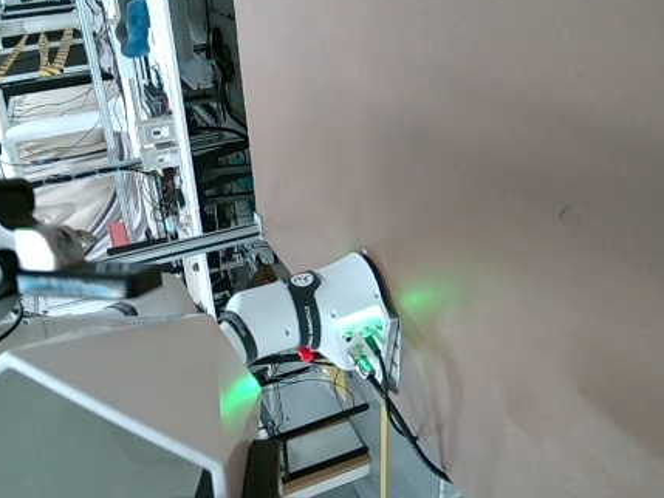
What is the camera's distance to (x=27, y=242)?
19.4 cm

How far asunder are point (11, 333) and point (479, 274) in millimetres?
600

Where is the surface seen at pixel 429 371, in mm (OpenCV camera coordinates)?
(145, 186, 917)

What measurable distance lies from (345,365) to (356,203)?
0.277 meters

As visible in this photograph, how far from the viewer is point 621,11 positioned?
0.475m

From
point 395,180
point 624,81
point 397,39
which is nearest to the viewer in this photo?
point 624,81

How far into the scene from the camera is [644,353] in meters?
0.529

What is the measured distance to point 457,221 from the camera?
0.753m

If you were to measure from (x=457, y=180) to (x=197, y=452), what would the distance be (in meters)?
0.646

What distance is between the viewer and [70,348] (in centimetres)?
14.4

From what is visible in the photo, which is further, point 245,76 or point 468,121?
point 245,76

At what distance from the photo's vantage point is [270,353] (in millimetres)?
966

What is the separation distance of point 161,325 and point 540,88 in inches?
19.49

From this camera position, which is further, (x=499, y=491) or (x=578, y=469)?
(x=499, y=491)

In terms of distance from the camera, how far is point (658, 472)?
0.543 meters

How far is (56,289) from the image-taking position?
19.2 cm

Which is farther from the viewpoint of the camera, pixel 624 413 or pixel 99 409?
pixel 624 413

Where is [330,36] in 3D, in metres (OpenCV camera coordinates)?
(-0.004, -0.346, 0.978)

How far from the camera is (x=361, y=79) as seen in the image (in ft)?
2.990

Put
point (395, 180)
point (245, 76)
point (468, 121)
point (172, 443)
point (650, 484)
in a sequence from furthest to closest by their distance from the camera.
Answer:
point (245, 76) > point (395, 180) > point (468, 121) > point (650, 484) > point (172, 443)

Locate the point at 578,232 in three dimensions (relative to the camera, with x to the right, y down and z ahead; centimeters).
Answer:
(22.5, -1.5, 56.9)

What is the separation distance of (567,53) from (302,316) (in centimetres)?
57.7

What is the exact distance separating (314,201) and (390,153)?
1.212ft
